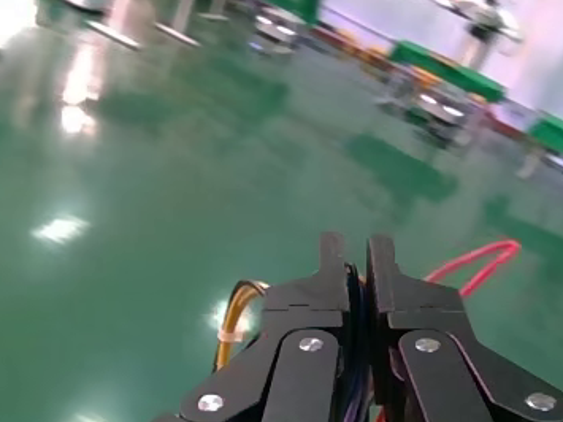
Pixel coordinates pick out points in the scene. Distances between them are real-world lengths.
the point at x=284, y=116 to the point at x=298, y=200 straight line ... 1.50 m
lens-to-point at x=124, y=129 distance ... 3.85 m
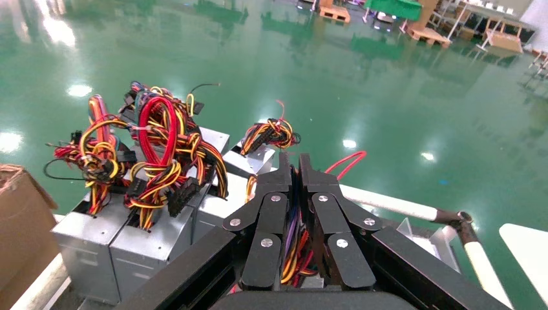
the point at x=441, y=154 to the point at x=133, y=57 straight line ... 3.07 m
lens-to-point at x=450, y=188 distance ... 2.19 m
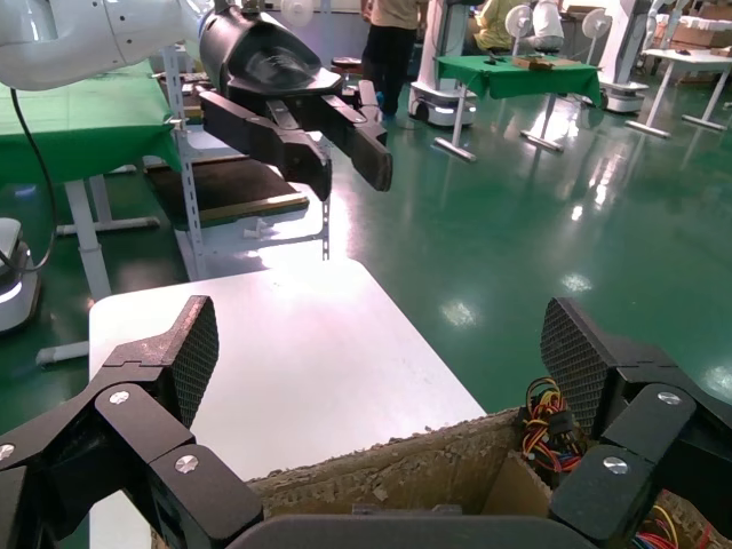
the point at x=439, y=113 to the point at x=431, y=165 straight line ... 0.88 m
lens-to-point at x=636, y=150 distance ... 4.22 m
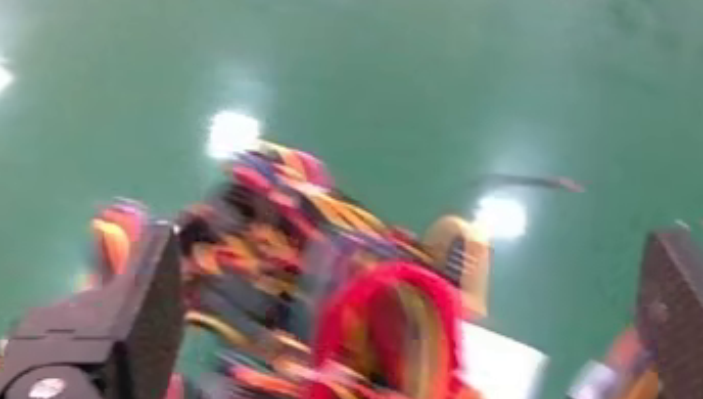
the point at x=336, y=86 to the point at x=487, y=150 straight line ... 0.50 m
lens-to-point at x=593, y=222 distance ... 2.38 m
